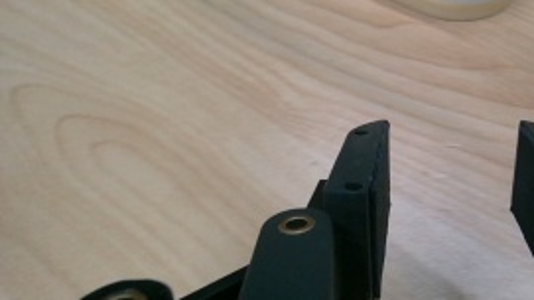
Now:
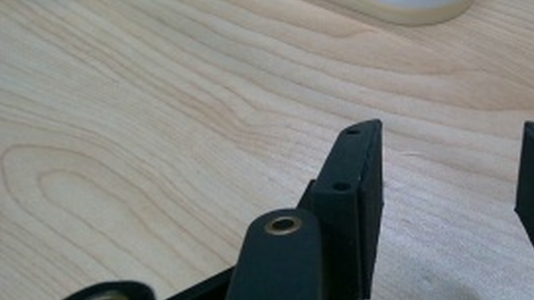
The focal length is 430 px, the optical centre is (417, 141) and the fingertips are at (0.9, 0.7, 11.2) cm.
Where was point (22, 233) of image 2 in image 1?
[77, 199]
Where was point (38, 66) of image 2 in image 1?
[88, 39]
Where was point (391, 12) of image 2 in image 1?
[433, 6]
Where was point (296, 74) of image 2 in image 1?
[339, 61]
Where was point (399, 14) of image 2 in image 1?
[440, 8]
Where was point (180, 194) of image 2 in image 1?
[228, 171]
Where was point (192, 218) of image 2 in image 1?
[239, 194]
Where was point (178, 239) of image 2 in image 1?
[226, 214]
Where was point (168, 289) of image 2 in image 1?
[212, 266]
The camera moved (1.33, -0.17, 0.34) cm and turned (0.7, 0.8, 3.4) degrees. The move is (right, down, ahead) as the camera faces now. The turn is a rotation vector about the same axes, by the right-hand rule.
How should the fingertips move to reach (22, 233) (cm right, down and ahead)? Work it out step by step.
In image 1: (77, 199)
Lens distortion: small
With the camera's turn undone = (77, 199) rotated by (-0.7, -0.8, -3.4) degrees = (71, 226)
Shift in x = 71 − 22 = 49 px
Pixels from centre = 71 − 417 = -346 px
Depth = (focal length × move right − pixels from centre × move ahead) ÷ shift = (430 × 1.33 − (-346) × 0.34) ÷ 49 = (571.9 − (-117.64)) ÷ 49 = 689.54 ÷ 49 = 14.1 cm
Right of the camera = (x − centre x) × depth ÷ focal length = (22 − 417) × 14.1 ÷ 430 = -13.0 cm
Down from the camera = (y − centre y) × depth ÷ focal length = (233 − 141) × 14.1 ÷ 430 = 3.0 cm
From the fingertips = (right, down, depth) − fingertips = (-13.0, 3.0, 14.1) − (0.9, 0.7, 11.2) = (-13.9, 2.3, 2.9) cm
Between the fingers? no
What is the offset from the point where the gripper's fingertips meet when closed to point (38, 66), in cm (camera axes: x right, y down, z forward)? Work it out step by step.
In image 1: (88, 39)
Lens distortion: small
With the camera's turn undone = (88, 39) rotated by (-0.7, -0.8, -3.4) degrees = (74, 63)
Shift in x = 74 − 38 = 36 px
Pixels from centre = 74 − 417 = -343 px
Depth = (focal length × move right − pixels from centre × move ahead) ÷ shift = (430 × 1.33 − (-343) × 0.34) ÷ 36 = (571.9 − (-116.62)) ÷ 36 = 688.52 ÷ 36 = 19.1 cm
Right of the camera ≈ -17.0 cm
Down from the camera ≈ -3.4 cm
From the fingertips = (right, down, depth) − fingertips = (-17.0, -3.4, 19.1) − (0.9, 0.7, 11.2) = (-17.9, -4.1, 7.9) cm
Between the fingers? no
